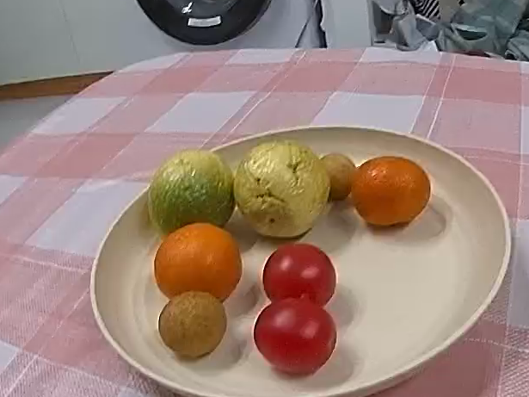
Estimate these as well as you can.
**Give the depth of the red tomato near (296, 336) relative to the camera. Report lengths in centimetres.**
19.3

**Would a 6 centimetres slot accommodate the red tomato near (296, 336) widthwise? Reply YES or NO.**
YES.

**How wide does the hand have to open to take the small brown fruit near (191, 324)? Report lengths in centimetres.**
2.8

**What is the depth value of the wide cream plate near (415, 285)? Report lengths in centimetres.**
23.5

